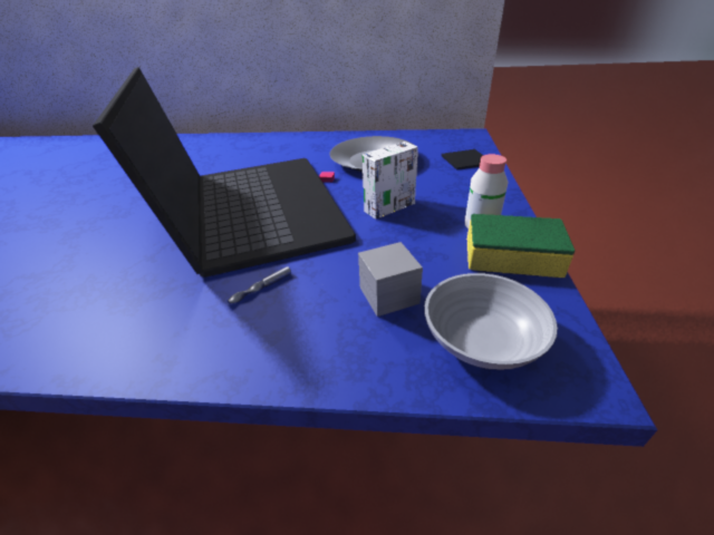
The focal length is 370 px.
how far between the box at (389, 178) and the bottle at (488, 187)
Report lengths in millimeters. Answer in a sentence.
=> The distance from the box at (389, 178) to the bottle at (488, 187) is 134 millimetres.
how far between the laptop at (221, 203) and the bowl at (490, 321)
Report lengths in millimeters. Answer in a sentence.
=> The distance from the laptop at (221, 203) to the bowl at (490, 321) is 435 millimetres.
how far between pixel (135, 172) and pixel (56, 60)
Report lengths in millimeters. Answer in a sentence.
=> The distance from pixel (135, 172) to pixel (56, 60) is 835 millimetres.
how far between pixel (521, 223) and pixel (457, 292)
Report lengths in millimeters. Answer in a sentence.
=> The distance from pixel (521, 223) to pixel (457, 292) is 138 millimetres.
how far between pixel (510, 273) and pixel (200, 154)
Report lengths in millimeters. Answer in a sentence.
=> The distance from pixel (510, 273) to pixel (200, 154) is 671 millimetres.
